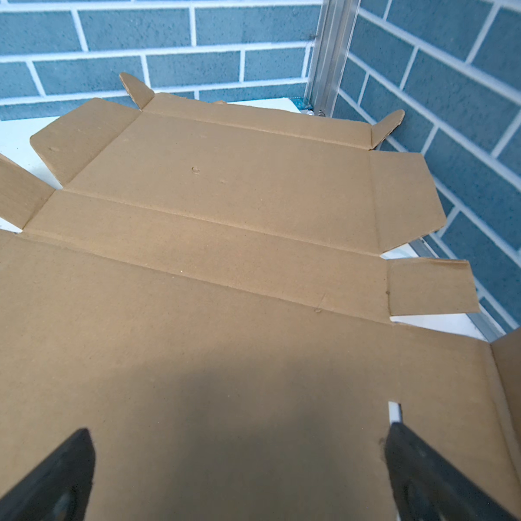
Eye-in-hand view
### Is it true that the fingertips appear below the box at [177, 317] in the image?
Yes

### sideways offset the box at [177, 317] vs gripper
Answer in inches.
Left by 1.4 inches

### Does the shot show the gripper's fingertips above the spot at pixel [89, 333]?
No

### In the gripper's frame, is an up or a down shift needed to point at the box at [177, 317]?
Down

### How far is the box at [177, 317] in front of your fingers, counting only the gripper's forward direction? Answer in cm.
9.8 centimeters

